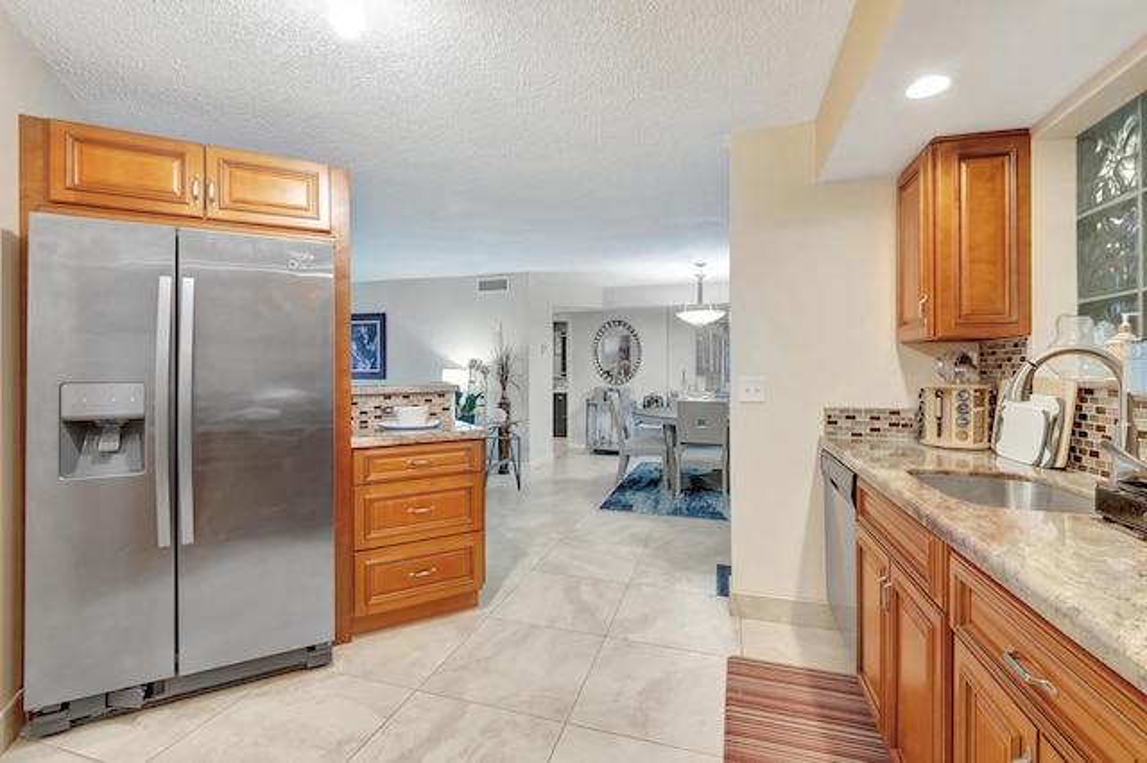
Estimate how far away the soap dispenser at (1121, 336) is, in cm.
139.6
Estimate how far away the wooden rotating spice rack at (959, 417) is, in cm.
199.4
